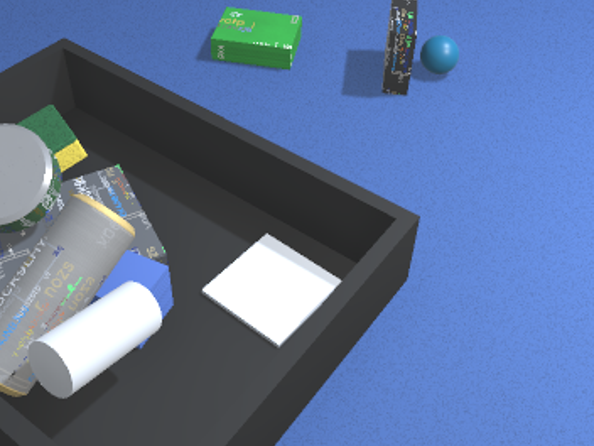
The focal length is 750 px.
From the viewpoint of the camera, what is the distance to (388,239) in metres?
0.552

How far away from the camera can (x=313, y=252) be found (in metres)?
0.637

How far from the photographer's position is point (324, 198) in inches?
23.80

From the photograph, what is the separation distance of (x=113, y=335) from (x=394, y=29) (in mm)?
435

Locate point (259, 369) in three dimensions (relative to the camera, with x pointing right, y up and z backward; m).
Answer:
(-0.028, -0.107, -0.557)

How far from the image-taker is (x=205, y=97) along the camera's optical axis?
0.786m

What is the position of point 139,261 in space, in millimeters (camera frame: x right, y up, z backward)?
(-119, -28, -564)

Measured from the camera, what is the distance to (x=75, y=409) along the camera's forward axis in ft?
1.740

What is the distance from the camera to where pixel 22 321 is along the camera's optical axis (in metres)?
0.487

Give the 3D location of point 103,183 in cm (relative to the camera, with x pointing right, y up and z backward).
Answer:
(-17.4, 3.6, -66.9)

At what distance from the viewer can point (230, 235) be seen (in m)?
0.647

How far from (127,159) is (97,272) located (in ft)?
0.733

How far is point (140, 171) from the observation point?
27.53 inches

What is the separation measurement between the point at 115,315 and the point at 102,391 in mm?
84

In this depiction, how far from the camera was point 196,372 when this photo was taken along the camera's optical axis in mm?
554
